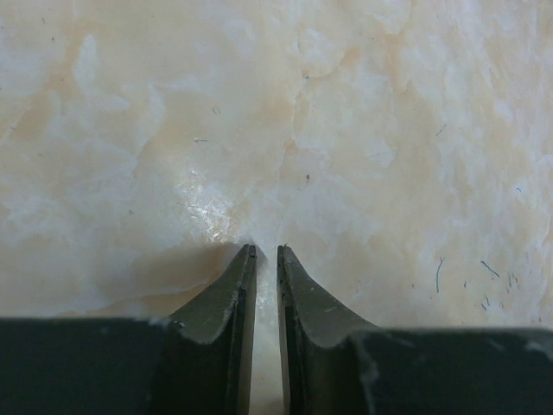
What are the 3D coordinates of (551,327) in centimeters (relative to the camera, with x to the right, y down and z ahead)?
(21.2, 9.2, 29.1)

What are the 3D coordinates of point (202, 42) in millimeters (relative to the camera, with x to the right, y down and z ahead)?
(-29, -65, 145)

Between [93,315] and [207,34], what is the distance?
11.2 cm

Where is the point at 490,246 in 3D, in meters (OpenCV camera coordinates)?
(0.140, 0.026, 0.248)

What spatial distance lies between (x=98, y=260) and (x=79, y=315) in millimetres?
18

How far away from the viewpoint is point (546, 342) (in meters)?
0.033

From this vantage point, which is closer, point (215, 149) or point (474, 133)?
point (215, 149)

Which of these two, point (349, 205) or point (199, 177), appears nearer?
point (199, 177)

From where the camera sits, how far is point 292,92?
16.7cm

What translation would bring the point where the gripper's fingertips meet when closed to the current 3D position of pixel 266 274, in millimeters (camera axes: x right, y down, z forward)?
(0, 9, 8)

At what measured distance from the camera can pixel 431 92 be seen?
219 millimetres

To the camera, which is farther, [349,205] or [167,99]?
[349,205]

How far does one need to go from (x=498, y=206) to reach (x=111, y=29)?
0.250 m

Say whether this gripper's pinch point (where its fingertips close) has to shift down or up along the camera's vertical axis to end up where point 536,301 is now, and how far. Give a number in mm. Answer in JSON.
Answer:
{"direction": "down", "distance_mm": 50}

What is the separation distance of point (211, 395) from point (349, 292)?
5.29 inches

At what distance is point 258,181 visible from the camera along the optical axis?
157 mm

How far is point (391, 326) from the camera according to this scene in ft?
0.648

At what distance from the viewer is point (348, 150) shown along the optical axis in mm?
184

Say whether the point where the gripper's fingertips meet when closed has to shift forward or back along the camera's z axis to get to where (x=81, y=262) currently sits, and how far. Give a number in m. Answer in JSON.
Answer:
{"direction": "back", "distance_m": 0.029}

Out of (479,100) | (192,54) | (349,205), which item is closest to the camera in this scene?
(192,54)

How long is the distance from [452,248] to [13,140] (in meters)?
0.223

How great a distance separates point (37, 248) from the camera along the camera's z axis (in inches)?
4.48

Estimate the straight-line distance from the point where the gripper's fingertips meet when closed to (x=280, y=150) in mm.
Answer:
47

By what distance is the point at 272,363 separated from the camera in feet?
0.520

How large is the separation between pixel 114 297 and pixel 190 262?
0.029 meters

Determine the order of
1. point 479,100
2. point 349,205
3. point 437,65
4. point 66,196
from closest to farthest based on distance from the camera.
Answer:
point 66,196 < point 349,205 < point 437,65 < point 479,100

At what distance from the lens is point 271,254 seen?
0.522 ft
